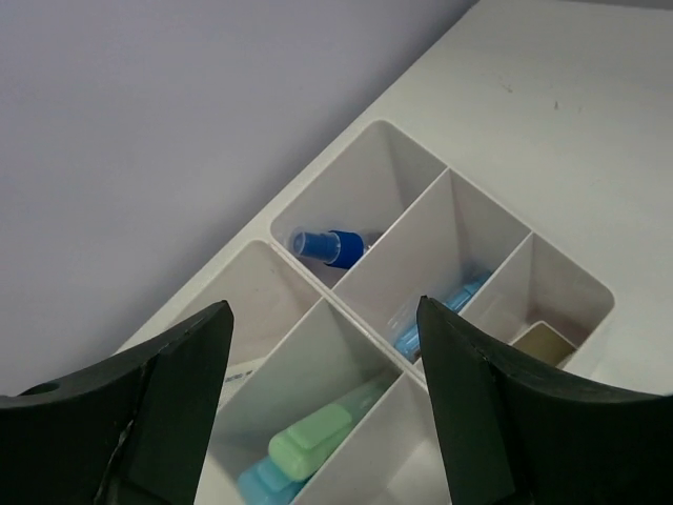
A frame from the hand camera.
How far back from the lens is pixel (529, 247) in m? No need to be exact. 0.21 m
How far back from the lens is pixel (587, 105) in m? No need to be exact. 0.35 m
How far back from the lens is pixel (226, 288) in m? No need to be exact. 0.22 m
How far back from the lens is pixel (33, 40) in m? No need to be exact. 0.29 m
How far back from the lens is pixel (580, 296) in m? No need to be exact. 0.21 m
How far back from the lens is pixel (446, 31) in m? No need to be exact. 0.52 m
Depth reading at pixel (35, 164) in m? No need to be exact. 0.32 m
